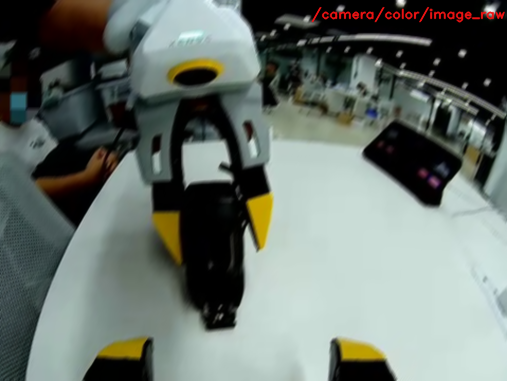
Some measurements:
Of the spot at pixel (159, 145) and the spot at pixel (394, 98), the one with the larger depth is the spot at pixel (394, 98).
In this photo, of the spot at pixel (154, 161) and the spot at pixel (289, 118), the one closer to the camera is the spot at pixel (154, 161).
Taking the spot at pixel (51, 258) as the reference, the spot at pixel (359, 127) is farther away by 3322 millimeters.
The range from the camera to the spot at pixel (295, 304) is 175 millimeters.
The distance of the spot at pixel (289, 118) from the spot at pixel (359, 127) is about 1253 millimeters.
